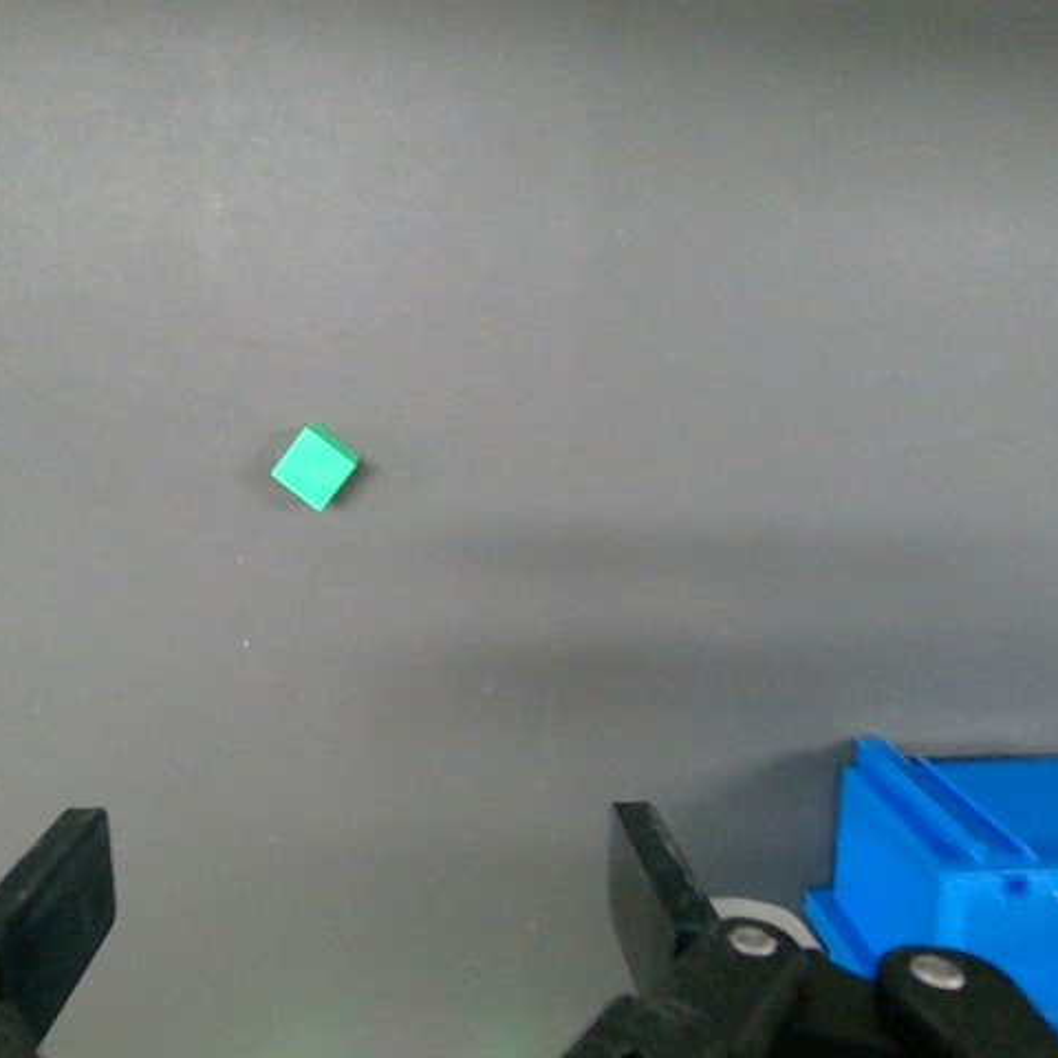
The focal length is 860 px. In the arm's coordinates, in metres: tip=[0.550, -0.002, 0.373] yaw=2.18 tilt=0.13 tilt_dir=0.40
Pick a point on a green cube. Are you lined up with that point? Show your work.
Green cube: pixel (314, 468)
Spot straight below the gripper: (416, 512)
Error right in the image ~ -0.058 m
Error up in the image ~ 0.032 m
Image right, in the arm's axes = (cos(yaw), sin(yaw)) = (cos(2.18), sin(2.18)) = (-0.572, 0.820)
Image up, in the arm's axes = (-sin(yaw), cos(yaw)) = (-0.820, -0.572)
Move = error right * image right + error up * image up = -0.058 * (-0.572, 0.820) + 0.032 * (-0.820, -0.572) = (0.007, -0.066) m
New position = tip + move = (0.550, -0.002) + (0.007, -0.066) = (0.557, -0.068) m
Length of the move = sqrt(0.007**2 + (-0.066)**2) = 0.066 m
Lined up (within 0.02 m)? 0.066 >= 0.02, so no
